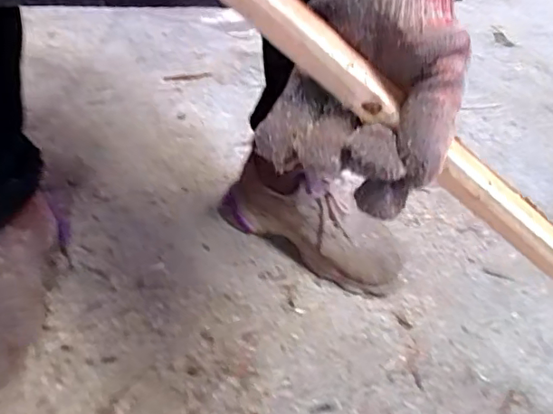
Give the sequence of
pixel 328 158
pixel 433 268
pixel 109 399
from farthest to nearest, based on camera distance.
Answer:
pixel 433 268, pixel 109 399, pixel 328 158

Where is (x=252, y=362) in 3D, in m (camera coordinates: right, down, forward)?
(-0.018, 0.131, 0.498)

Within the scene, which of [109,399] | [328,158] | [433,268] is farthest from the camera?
[433,268]

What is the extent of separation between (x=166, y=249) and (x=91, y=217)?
0.10 m

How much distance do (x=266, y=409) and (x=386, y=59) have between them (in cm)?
31.7

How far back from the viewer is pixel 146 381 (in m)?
0.48

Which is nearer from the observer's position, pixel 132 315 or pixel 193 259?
pixel 132 315

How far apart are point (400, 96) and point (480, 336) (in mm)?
338

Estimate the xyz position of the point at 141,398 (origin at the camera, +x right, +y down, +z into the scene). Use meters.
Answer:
(-0.104, 0.148, 0.471)

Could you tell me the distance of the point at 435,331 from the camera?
1.724 feet

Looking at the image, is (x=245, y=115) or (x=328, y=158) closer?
(x=328, y=158)

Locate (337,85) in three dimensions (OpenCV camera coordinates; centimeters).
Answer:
(3.1, -6.2, 26.5)

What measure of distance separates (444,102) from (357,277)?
12.59 inches

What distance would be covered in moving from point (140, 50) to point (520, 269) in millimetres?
719

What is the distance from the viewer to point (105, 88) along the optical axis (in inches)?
33.49

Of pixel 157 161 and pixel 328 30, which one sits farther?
pixel 157 161

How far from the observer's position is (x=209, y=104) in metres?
0.83

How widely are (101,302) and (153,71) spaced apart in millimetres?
482

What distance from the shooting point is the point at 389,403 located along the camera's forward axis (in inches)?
18.51

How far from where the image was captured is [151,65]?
91.5 cm

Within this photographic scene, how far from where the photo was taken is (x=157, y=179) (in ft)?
2.27

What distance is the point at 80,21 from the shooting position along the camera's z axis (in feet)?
3.26

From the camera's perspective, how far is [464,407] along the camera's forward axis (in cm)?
46.8
